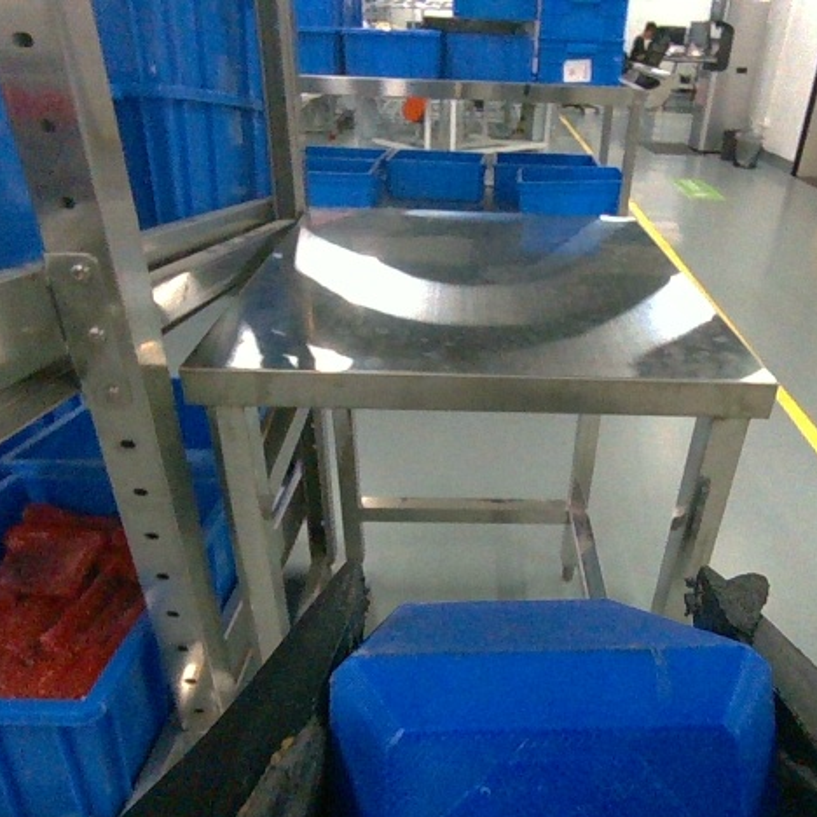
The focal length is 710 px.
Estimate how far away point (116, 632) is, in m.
0.883
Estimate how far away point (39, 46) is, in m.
0.449
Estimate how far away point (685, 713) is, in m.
0.064
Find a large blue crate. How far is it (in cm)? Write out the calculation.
Location: (594, 716)
Opposite edges: (330, 719), (772, 719)
Apparent span = 772 − 330 = 442 px
Real span ≈ 4.3 cm
Distance = focal length × real span ÷ apparent span = 710 × 4.3 ÷ 442 = 6.9 cm
